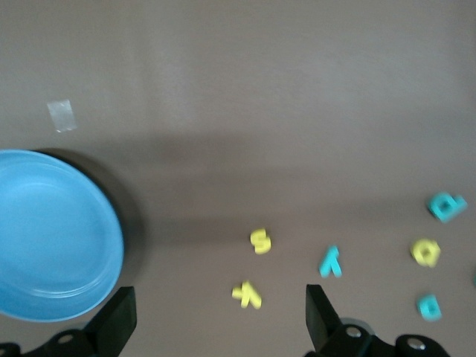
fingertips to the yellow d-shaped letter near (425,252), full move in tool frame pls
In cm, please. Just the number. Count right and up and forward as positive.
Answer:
[+21.9, -3.1, +15.6]
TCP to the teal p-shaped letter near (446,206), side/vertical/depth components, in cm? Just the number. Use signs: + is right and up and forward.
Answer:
[+23.3, +2.3, +14.7]
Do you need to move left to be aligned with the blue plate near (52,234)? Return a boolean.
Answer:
true
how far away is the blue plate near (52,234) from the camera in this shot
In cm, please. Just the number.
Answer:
32.5
